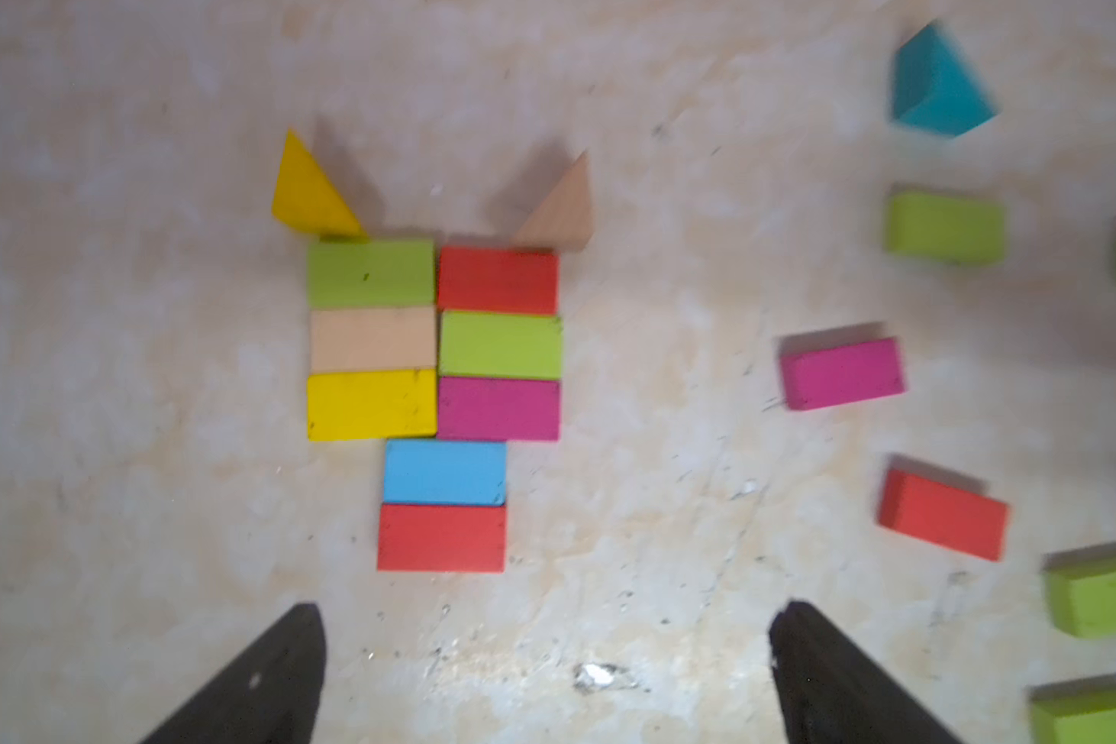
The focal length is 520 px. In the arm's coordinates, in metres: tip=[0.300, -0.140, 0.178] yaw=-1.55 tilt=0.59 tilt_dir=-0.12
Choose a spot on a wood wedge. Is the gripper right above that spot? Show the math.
Wood wedge: pixel (559, 211)
Where the gripper would land: (515, 488)
Error right in the picture ~ 0.020 m
Error up in the picture ~ 0.127 m
Picture right, in the arm's axes = (cos(yaw), sin(yaw)) = (cos(-1.55), sin(-1.55)) = (0.021, -1.000)
Picture up, in the arm's axes = (-sin(yaw), cos(yaw)) = (1.000, 0.021)
Move = error right * picture right + error up * picture up = 0.020 * (0.021, -1.000) + 0.127 * (1.000, 0.021) = (0.127, -0.017) m
Target = tip + move = (0.300, -0.140) + (0.127, -0.017) = (0.427, -0.157) m
Length of the move = sqrt(0.127**2 + (-0.017)**2) = 0.128 m
Lined up (within 0.02 m)? 0.128 >= 0.02, so no
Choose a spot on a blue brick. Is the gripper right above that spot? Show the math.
Blue brick: pixel (445, 471)
Where the gripper would land: (515, 488)
Error right in the picture ~ -0.034 m
Error up in the picture ~ 0.010 m
Picture right, in the arm's axes = (cos(yaw), sin(yaw)) = (cos(-1.55), sin(-1.55)) = (0.021, -1.000)
Picture up, in the arm's axes = (-sin(yaw), cos(yaw)) = (1.000, 0.021)
Move = error right * picture right + error up * picture up = -0.034 * (0.021, -1.000) + 0.010 * (1.000, 0.021) = (0.009, 0.034) m
Target = tip + move = (0.300, -0.140) + (0.009, 0.034) = (0.309, -0.106) m
Length of the move = sqrt(0.009**2 + 0.034**2) = 0.035 m
Lined up (within 0.02 m)? 0.035 >= 0.02, so no
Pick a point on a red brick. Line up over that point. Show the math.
Red brick: pixel (442, 535)
Where the gripper would land: (515, 488)
Error right in the picture ~ -0.035 m
Error up in the picture ~ -0.018 m
Picture right, in the arm's axes = (cos(yaw), sin(yaw)) = (cos(-1.55), sin(-1.55)) = (0.021, -1.000)
Picture up, in the arm's axes = (-sin(yaw), cos(yaw)) = (1.000, 0.021)
Move = error right * picture right + error up * picture up = -0.035 * (0.021, -1.000) + (-0.018) * (1.000, 0.021) = (-0.019, 0.035) m
Target = tip + move = (0.300, -0.140) + (-0.019, 0.035) = (0.281, -0.105) m
Length of the move = sqrt((-0.019)**2 + 0.035**2) = 0.040 m
Lined up before the move (within 0.02 m)? 0.040 >= 0.02, so no
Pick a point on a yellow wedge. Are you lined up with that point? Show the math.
Yellow wedge: pixel (311, 195)
Where the gripper would land: (515, 488)
Error right in the picture ~ -0.095 m
Error up in the picture ~ 0.129 m
Picture right, in the arm's axes = (cos(yaw), sin(yaw)) = (cos(-1.55), sin(-1.55)) = (0.021, -1.000)
Picture up, in the arm's axes = (-sin(yaw), cos(yaw)) = (1.000, 0.021)
Move = error right * picture right + error up * picture up = -0.095 * (0.021, -1.000) + 0.129 * (1.000, 0.021) = (0.127, 0.098) m
Target = tip + move = (0.300, -0.140) + (0.127, 0.098) = (0.427, -0.042) m
Length of the move = sqrt(0.127**2 + 0.098**2) = 0.160 m
Lined up (within 0.02 m)? 0.160 >= 0.02, so no
